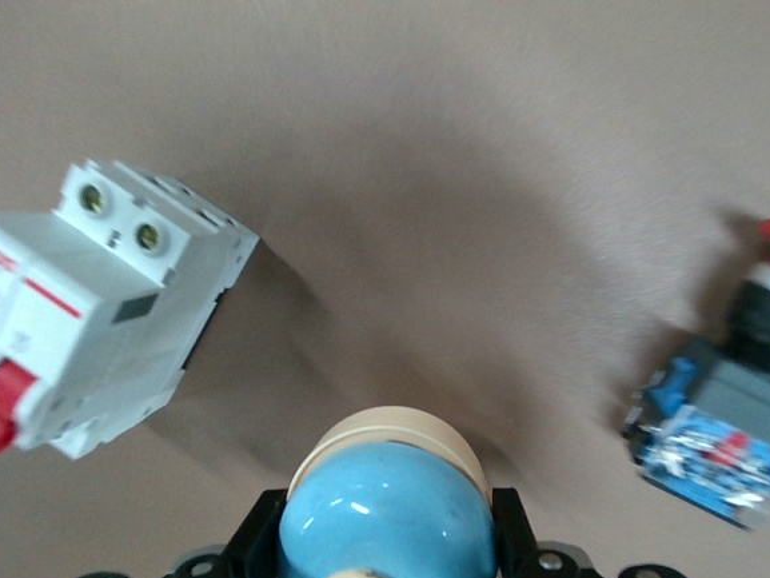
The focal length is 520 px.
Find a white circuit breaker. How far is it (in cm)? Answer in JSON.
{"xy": [100, 321], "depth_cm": 11.7}
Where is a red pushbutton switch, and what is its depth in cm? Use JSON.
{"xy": [754, 399], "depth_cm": 13.1}
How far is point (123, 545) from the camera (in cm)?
20.2
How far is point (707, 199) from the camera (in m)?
0.149
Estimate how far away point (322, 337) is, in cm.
17.4
